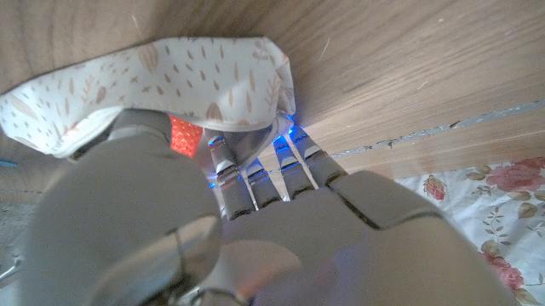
Check: the spot at (342, 71) nearer than 20 cm to camera? -> yes
Assess if the spot at (316, 71) is at a larger distance from the camera than the spot at (495, 138). -> no
I'm wondering how far the spot at (316, 71) is from the spot at (351, 85). -> 3.1 cm
Figure out whether the spot at (351, 85) or the spot at (474, 179) is nearer the camera. -> the spot at (351, 85)
Would you say the spot at (421, 62) sits under 7.7 cm away from the camera? -> no
camera to the spot at (46, 34) distance pls -> 9.0 cm
